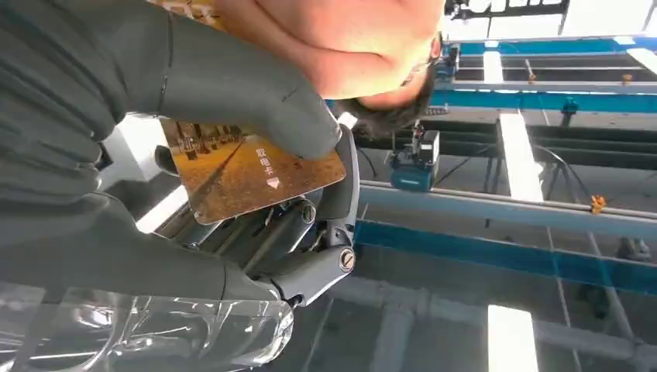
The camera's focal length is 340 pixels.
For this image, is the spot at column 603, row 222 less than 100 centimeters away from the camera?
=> No
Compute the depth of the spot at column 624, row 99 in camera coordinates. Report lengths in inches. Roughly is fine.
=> About 134 inches.
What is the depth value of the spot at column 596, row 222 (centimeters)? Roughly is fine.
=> Roughly 204 centimeters.
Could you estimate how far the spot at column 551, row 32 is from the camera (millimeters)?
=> 4998 millimeters from the camera.
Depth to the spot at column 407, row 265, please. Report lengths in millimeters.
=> The camera is 2237 millimeters from the spot at column 407, row 265.
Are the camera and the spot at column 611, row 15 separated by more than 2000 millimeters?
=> Yes
